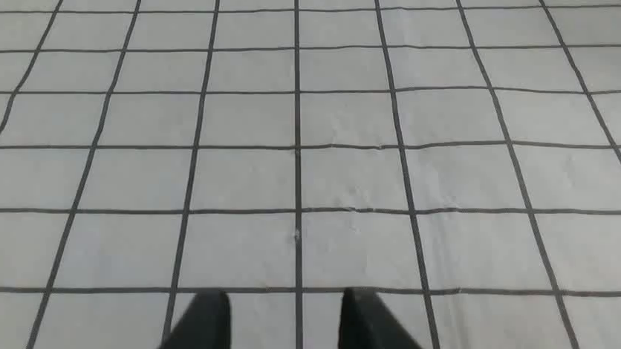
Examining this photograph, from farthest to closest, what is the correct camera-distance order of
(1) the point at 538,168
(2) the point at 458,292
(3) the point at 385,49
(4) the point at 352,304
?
1. (3) the point at 385,49
2. (1) the point at 538,168
3. (2) the point at 458,292
4. (4) the point at 352,304

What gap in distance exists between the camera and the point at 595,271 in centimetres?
27.0

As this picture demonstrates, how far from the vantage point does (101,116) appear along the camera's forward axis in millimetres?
335

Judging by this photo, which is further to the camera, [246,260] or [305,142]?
[305,142]

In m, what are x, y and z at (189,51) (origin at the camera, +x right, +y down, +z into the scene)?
(-0.069, -0.070, 0.378)

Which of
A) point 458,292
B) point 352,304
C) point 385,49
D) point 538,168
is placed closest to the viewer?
point 352,304

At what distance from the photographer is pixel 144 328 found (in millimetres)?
245

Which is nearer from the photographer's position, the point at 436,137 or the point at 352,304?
the point at 352,304

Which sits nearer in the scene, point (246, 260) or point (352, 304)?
point (352, 304)

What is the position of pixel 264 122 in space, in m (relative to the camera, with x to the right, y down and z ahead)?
(-0.023, -0.026, 0.332)

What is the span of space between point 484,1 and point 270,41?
137 millimetres

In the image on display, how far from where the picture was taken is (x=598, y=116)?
341 mm

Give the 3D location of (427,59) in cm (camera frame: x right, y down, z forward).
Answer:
(6.4, -6.3, 37.5)

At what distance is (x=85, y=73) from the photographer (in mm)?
362

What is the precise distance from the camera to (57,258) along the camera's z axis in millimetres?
267

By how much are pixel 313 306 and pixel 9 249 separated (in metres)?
0.13

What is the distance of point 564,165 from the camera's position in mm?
313

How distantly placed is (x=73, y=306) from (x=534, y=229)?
0.19 meters

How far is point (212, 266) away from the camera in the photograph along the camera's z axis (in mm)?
266

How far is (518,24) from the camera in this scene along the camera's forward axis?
401 mm

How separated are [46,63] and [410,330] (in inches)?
9.88

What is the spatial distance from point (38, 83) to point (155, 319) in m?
0.17

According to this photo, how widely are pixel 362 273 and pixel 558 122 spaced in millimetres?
137
